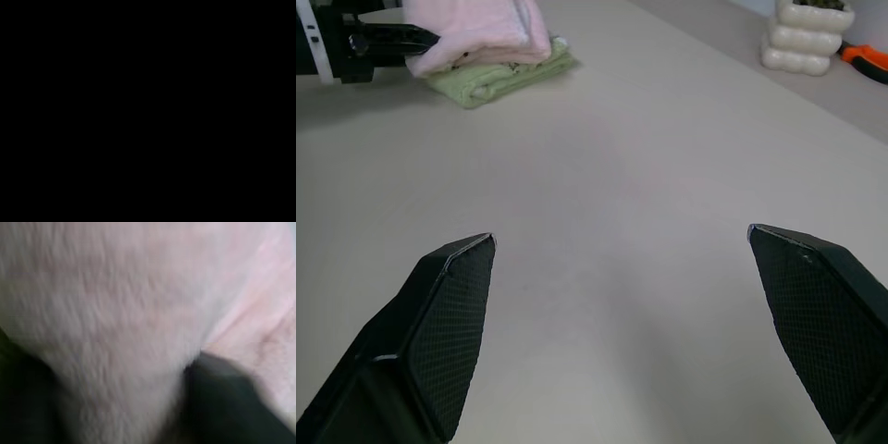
[INFO] farther from camera (the towel seen at [111, 227] vs pixel [254, 227]): pixel [254, 227]
[INFO] pixel [79, 399] camera range (cm): 7.0
[INFO] measured depth of pixel [128, 345] (cm): 6.7
[INFO] pixel [225, 406] distance from viewpoint (cm): 6.9
